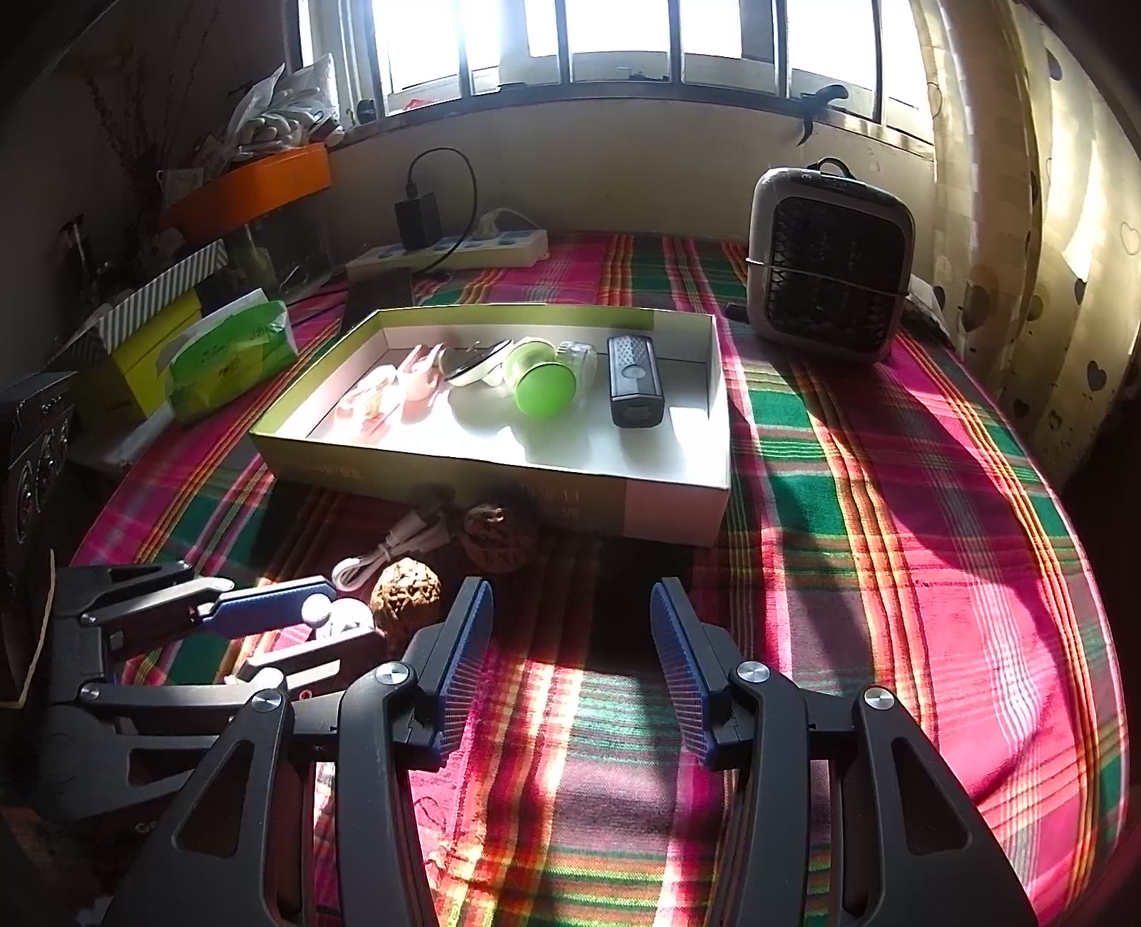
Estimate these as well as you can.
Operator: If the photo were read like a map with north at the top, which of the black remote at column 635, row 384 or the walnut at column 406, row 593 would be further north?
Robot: the black remote
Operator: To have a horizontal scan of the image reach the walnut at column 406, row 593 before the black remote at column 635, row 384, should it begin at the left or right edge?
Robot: left
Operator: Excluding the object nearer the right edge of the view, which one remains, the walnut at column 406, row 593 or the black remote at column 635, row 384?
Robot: the walnut
